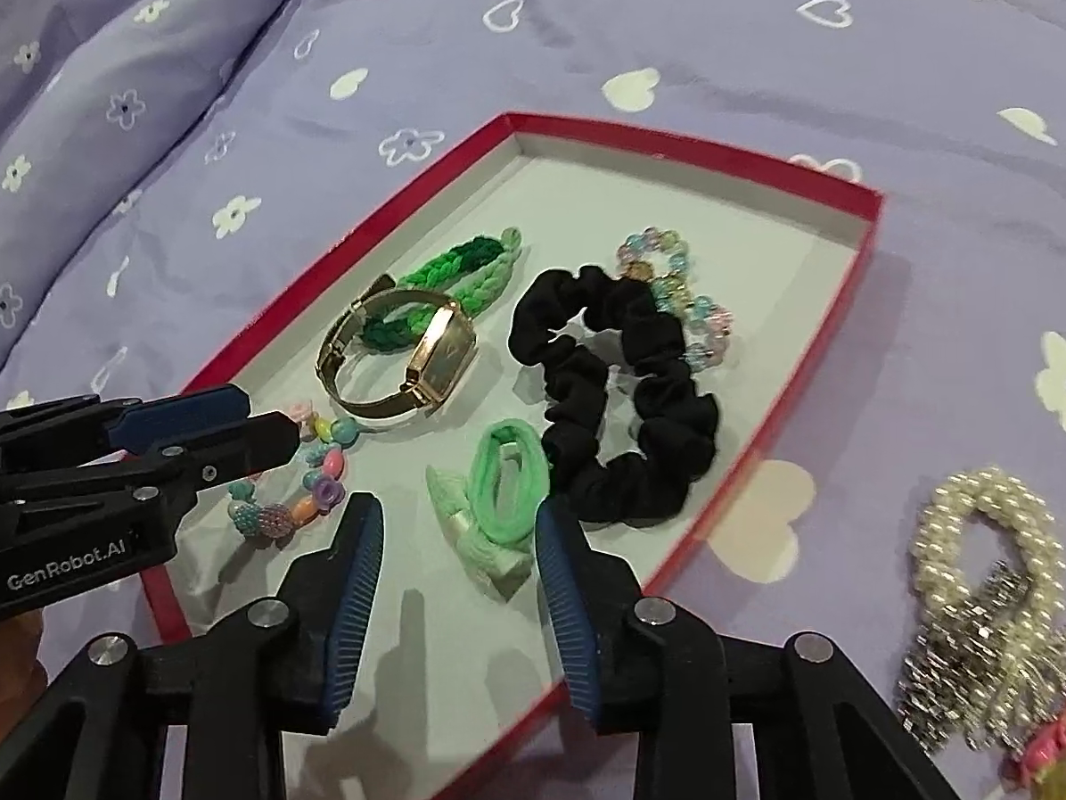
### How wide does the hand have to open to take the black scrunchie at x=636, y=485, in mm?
47 millimetres

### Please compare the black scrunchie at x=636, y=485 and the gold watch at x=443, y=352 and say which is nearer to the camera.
It's the black scrunchie.

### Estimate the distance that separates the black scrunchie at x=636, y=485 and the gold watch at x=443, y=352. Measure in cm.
8.8 centimetres

